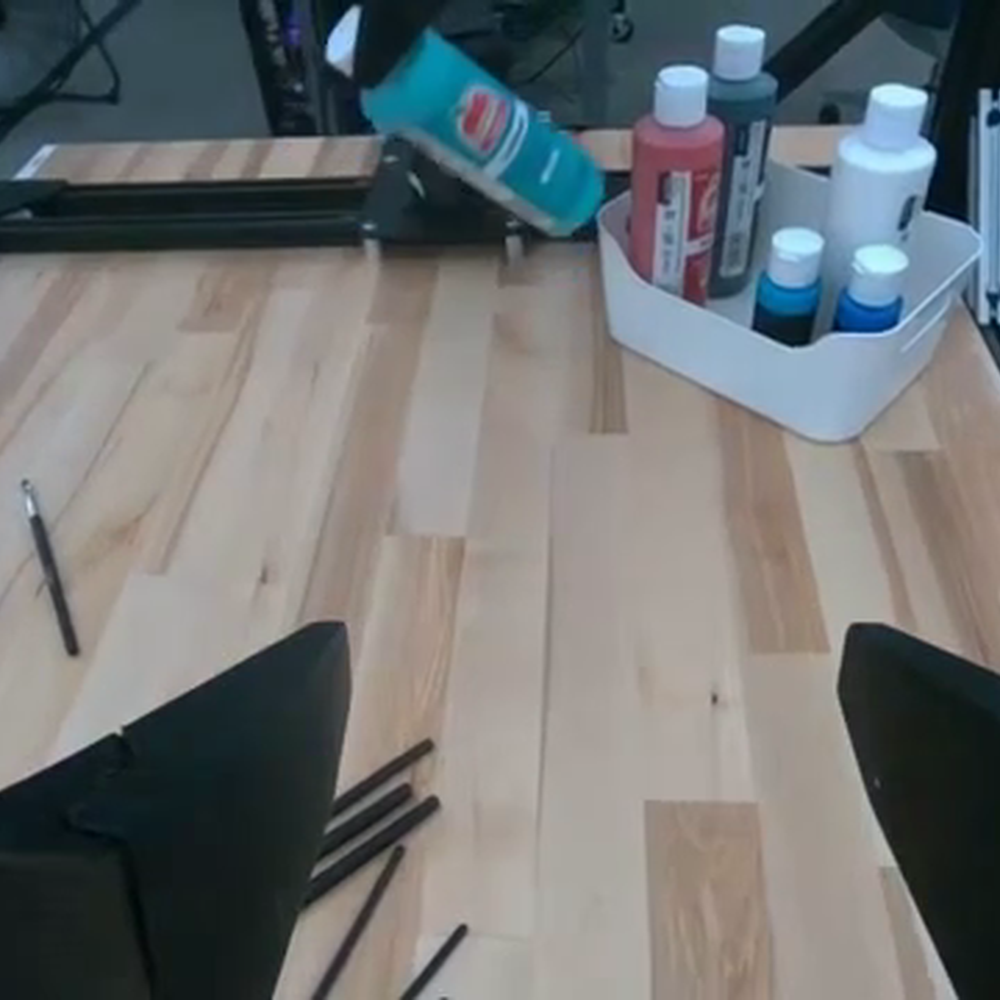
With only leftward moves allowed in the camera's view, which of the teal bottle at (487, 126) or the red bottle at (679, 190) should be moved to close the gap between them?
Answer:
the red bottle
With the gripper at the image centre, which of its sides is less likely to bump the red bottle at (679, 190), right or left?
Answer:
left
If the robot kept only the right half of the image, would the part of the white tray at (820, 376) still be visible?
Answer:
yes
